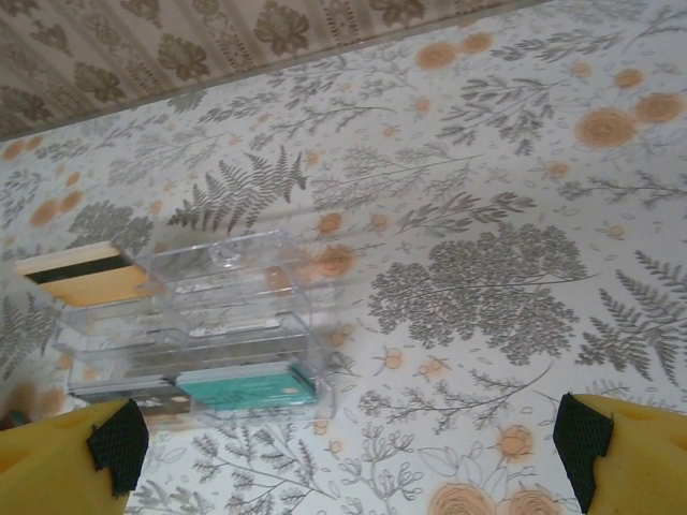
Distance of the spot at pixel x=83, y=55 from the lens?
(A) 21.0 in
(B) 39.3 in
A
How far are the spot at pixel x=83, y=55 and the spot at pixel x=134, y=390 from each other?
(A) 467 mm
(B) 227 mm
A
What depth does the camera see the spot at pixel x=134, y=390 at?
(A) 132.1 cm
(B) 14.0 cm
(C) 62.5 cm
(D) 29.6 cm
D
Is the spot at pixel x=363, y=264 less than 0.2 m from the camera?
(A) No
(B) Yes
A
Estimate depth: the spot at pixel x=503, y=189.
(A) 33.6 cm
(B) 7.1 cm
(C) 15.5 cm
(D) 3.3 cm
A
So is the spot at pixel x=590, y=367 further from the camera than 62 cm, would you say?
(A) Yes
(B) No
B
